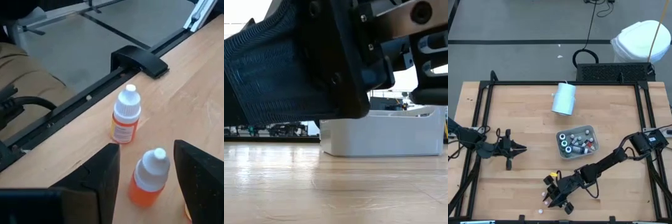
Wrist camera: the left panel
> How far is the black frame rail at (94, 89) from my fingertips?
1: 17.1 centimeters
2: 9.9 centimeters
3: 29.4 centimeters
4: 5.8 centimeters
2
